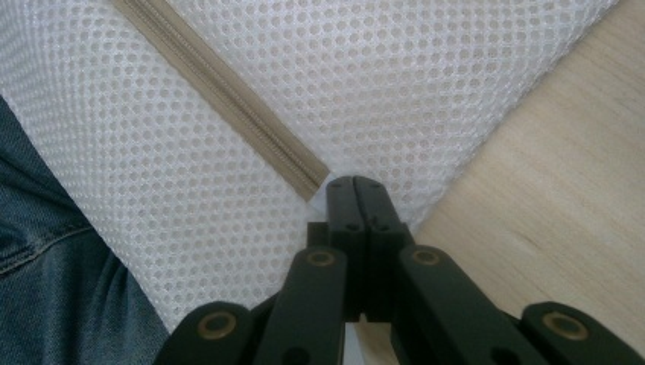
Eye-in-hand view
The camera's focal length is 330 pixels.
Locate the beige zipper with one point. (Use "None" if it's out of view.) (221, 85)
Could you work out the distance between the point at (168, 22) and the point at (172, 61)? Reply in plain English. Roughly 1.5 cm in a straight line.
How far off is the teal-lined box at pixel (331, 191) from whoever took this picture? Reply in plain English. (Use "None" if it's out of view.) None
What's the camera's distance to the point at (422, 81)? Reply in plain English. Close to 10.8 cm.
